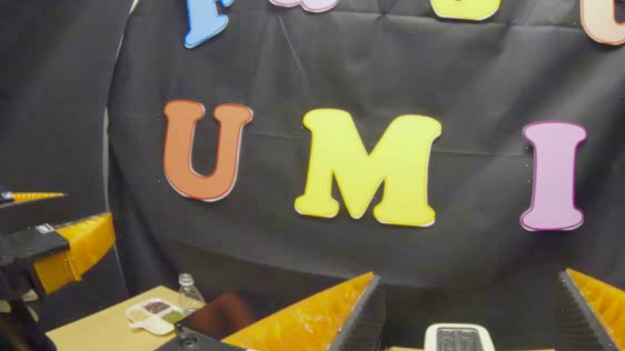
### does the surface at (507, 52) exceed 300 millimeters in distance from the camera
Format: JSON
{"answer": true}

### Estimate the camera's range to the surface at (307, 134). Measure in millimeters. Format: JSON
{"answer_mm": 929}

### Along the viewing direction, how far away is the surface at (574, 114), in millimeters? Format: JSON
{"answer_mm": 699}

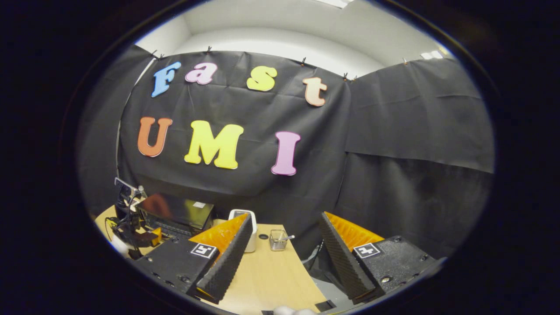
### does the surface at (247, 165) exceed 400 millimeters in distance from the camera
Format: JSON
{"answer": true}

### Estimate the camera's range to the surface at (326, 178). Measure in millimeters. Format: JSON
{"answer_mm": 992}

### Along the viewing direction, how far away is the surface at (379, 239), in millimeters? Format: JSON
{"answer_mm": 73}

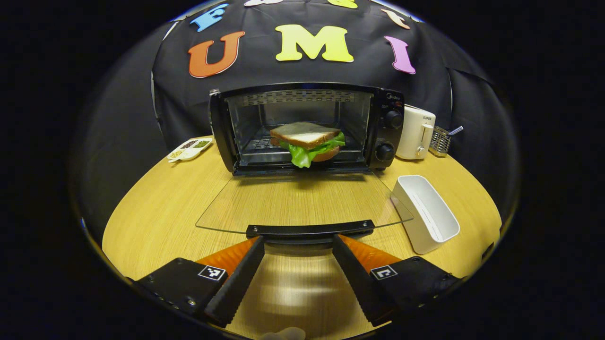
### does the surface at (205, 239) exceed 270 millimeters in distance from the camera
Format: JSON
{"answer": false}

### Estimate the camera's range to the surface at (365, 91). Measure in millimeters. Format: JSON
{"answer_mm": 184}

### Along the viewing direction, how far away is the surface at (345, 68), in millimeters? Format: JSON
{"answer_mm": 441}

